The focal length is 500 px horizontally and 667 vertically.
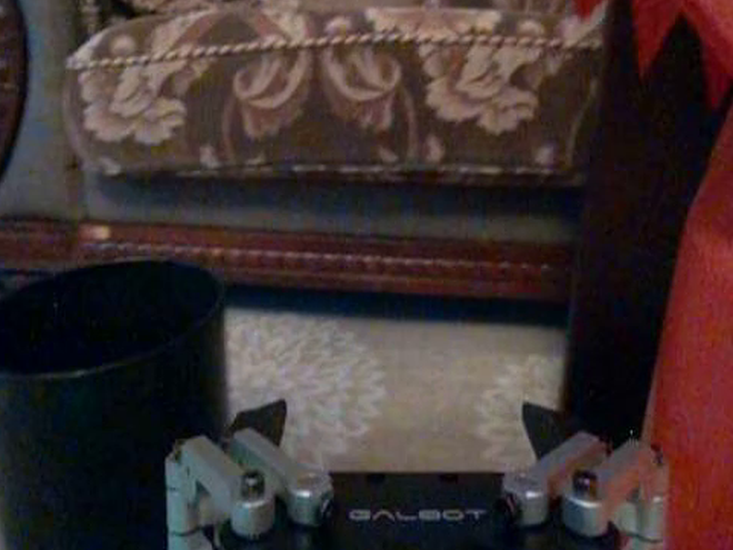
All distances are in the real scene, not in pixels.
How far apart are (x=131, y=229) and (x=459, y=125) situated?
2.168 feet

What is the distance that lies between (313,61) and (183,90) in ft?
0.752

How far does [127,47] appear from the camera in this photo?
0.862 meters

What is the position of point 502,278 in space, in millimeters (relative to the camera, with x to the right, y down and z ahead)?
(264, 4, 959)

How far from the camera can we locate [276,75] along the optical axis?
836 mm

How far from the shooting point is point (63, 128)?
0.955 meters

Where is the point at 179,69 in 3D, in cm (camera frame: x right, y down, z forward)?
(-32.2, -26.6, 84.9)

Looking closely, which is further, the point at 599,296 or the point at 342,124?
the point at 342,124

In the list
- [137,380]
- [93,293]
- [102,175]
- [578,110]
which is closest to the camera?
[137,380]

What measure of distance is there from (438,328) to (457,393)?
187mm

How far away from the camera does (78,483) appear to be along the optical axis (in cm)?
41.0

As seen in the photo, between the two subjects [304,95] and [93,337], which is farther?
[304,95]

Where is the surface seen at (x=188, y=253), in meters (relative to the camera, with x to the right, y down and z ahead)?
(-0.354, -0.032, 0.990)

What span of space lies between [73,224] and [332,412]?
2.021ft

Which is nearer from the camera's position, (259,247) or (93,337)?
(93,337)

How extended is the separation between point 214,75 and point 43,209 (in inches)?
17.68

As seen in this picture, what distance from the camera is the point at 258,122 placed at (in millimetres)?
847

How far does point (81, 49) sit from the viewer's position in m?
0.881

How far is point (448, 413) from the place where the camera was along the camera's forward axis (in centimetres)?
82.1

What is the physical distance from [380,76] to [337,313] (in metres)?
0.412

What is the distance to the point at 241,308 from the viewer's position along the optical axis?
42.88 inches

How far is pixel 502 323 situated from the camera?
3.451 feet

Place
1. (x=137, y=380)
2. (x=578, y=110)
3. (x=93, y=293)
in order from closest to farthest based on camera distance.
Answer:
1. (x=137, y=380)
2. (x=93, y=293)
3. (x=578, y=110)
